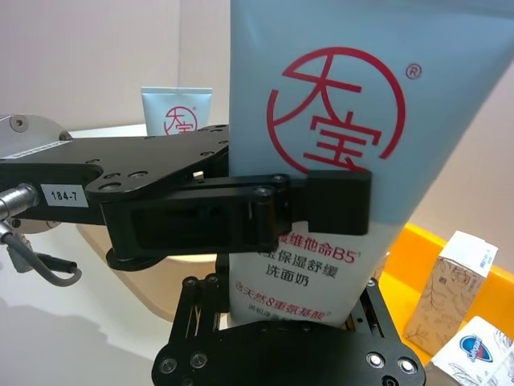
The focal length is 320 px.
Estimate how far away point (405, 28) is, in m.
0.068
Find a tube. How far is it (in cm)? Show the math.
Location: (173, 110)
Endpoints: (144, 111), (209, 111)
Apparent span = 209 - 144 = 65 px
Actual span ≈ 6.9 cm
Depth = focal length * actual span / apparent span = 320 * 6.9 / 65 = 34.0 cm
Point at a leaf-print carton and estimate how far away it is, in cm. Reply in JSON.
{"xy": [461, 268], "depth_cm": 24.7}
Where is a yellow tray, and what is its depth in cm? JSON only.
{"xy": [414, 251], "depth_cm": 35.0}
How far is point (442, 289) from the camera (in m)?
0.262
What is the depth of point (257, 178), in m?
0.094
